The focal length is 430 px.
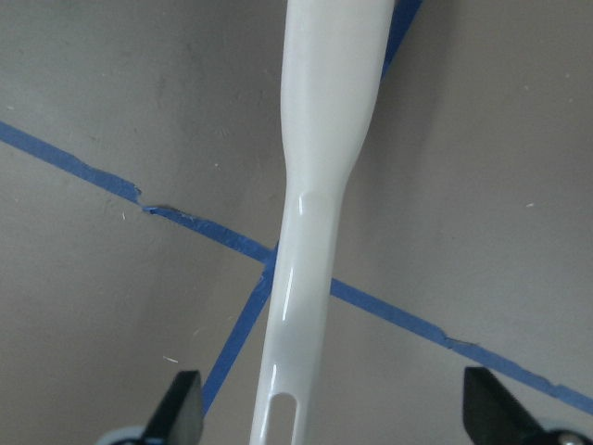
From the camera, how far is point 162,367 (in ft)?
0.874

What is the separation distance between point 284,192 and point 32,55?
144 mm

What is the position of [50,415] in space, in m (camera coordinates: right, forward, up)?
(-0.167, 0.282, -0.130)

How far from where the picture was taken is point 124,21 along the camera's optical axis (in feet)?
0.681

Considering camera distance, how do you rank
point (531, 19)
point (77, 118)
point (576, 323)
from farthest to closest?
1. point (576, 323)
2. point (77, 118)
3. point (531, 19)

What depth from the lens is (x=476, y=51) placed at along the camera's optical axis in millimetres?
204

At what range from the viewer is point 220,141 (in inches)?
8.78

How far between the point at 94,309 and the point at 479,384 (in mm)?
218

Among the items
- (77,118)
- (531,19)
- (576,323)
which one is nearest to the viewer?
(531,19)

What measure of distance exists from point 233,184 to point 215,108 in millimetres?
41

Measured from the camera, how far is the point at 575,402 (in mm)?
261

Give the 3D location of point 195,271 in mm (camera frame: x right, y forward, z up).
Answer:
(-61, 246, -30)

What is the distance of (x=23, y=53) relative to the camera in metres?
0.214

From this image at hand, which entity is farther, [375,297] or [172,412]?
[375,297]

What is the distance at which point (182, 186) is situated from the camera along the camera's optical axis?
0.231 m

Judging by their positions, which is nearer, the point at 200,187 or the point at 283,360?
the point at 283,360

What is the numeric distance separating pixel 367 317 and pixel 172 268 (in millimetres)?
116

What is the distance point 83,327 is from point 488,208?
0.804 ft

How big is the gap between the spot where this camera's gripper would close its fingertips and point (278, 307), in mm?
42

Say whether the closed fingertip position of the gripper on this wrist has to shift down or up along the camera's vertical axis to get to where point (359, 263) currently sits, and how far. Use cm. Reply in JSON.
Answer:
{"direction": "up", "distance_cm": 3.5}

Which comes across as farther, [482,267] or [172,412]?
[482,267]

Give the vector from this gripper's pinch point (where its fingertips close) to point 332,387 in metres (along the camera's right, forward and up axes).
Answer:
(0.008, 0.105, -0.044)

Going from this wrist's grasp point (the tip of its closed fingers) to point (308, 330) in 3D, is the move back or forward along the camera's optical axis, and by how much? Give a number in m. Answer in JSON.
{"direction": "forward", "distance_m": 0.031}

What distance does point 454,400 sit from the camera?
0.867ft

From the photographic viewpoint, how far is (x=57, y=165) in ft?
0.757

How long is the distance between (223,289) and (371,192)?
101 mm

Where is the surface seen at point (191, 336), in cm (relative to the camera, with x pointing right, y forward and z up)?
(-6.7, 25.9, -7.0)
